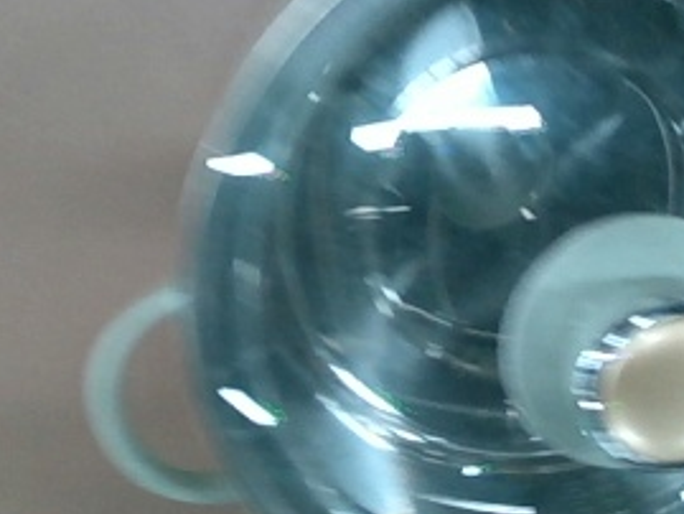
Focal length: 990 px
depth of the pot @ (614, 304) (centimetres) = 24.8
point (626, 436) camera range (centimetres) = 24.3
point (90, 288) depth from viewpoint (centimetres) = 42.6
camera depth of point (75, 398) (centimetres) = 44.2
farther target (point (184, 52), point (308, 159)) = point (184, 52)
range the pot @ (614, 304) to point (184, 52) (centimetres) = 21.8
closest between point (130, 482) and point (652, 268) = point (652, 268)
